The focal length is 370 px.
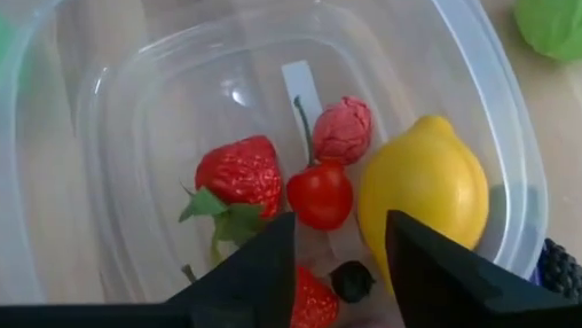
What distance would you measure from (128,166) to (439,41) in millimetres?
153

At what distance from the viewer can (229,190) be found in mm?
126

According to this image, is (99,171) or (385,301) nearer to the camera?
(385,301)

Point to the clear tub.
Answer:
(487, 104)

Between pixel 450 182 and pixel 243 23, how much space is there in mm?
124

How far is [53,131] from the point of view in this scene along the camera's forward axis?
0.174m

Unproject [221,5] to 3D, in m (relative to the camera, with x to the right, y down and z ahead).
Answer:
(-0.034, -0.078, 0.184)

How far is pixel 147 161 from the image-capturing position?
6.59 inches

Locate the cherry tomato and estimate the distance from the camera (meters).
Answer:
(321,194), 0.125 meters

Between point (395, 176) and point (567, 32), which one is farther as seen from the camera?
point (567, 32)

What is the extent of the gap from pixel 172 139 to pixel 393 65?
106mm

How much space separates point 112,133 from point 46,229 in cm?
4.9

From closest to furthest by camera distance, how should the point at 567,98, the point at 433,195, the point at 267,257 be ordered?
the point at 267,257, the point at 433,195, the point at 567,98

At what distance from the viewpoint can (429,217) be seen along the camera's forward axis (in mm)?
108

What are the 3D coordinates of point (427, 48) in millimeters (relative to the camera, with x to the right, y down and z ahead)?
(65, -54, 172)

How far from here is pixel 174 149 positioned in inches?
6.60

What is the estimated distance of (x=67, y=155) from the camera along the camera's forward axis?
17.1 centimetres

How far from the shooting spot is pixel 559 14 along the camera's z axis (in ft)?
0.462

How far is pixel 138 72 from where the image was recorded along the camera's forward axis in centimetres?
17.8
